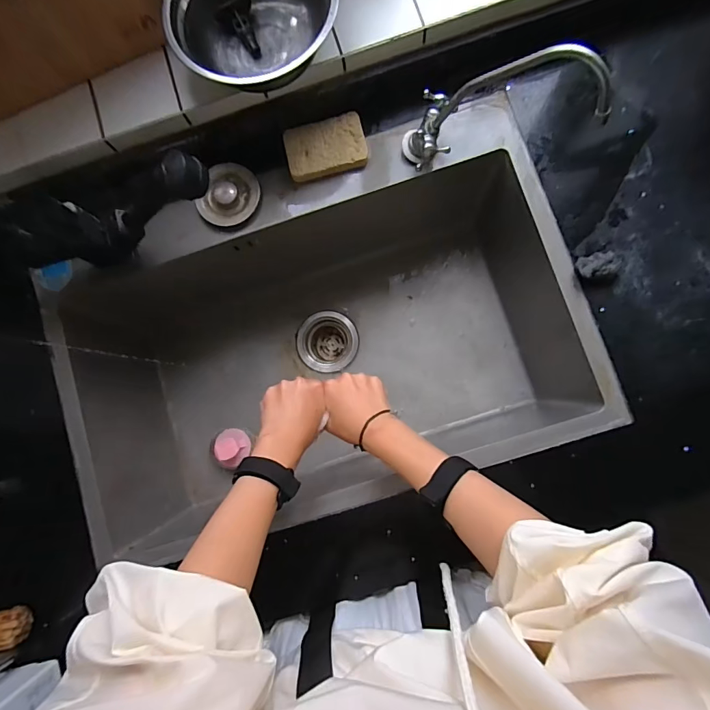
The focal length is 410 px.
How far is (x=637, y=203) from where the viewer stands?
0.518 m

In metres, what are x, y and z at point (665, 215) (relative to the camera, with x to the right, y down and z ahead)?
(0.386, -0.174, 0.513)

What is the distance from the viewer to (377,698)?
0.239 m

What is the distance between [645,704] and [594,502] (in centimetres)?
29.2

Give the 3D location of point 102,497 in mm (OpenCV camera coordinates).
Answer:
(-330, 187, 541)

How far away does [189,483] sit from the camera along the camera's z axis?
72.2 cm

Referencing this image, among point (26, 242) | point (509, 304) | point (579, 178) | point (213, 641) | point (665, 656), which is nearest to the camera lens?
point (665, 656)

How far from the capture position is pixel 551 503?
0.490 m

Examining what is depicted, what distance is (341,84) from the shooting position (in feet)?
1.669

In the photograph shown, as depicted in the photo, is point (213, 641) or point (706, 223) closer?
point (213, 641)

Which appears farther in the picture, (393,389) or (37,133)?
(393,389)

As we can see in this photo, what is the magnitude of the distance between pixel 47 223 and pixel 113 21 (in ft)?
0.790

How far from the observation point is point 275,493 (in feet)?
1.289

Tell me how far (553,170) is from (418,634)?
0.538 m

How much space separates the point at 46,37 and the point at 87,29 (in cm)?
4.2

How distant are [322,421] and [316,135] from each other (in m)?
0.370

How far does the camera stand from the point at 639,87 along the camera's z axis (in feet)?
1.751

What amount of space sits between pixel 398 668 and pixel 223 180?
1.830 ft

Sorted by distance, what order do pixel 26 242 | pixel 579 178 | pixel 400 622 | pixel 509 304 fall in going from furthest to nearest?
pixel 509 304, pixel 579 178, pixel 26 242, pixel 400 622

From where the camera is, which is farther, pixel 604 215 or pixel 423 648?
pixel 604 215

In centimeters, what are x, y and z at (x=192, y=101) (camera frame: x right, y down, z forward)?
(-19.3, -30.1, 49.1)

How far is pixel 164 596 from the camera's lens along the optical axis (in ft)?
0.894

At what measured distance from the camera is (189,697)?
225mm
